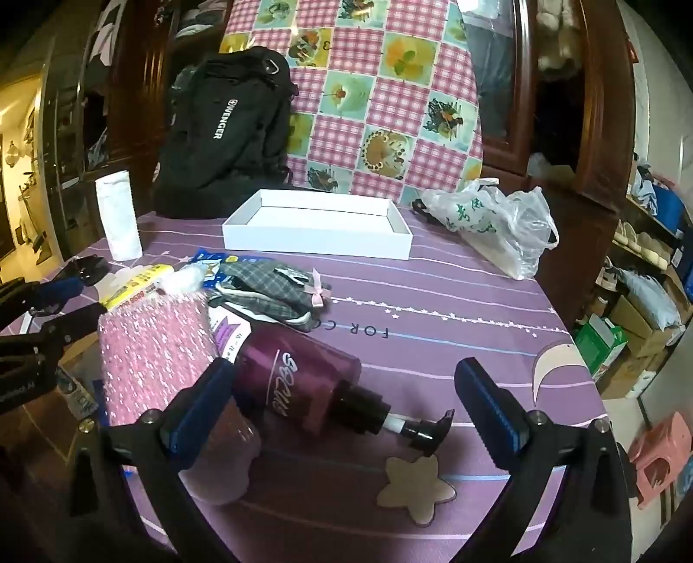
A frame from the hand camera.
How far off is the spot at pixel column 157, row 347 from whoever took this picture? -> It's roughly 12.0 cm from the lens.
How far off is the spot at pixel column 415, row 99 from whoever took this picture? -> It's roughly 46.5 cm from the lens.
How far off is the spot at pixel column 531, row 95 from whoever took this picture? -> It's roughly 39.2 cm from the lens.
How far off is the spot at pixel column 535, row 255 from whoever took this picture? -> It's roughly 33.5 cm from the lens.
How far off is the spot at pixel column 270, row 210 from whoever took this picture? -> It's roughly 49.5 cm from the lens.
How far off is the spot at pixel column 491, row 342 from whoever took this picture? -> It's roughly 23.3 cm from the lens.
